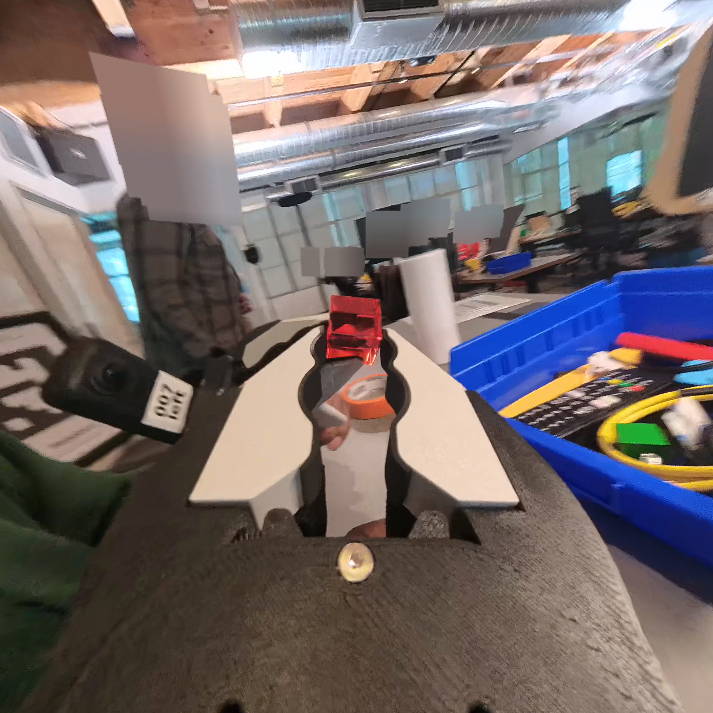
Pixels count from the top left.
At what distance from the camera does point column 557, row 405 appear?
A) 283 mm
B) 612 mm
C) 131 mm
A)
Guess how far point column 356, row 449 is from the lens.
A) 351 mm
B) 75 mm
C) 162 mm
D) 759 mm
A)
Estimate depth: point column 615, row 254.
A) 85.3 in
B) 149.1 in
B)
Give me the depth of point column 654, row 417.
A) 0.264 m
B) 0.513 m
A)
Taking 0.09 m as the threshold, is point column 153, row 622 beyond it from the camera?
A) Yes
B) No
B)
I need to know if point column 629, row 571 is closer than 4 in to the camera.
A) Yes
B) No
B)
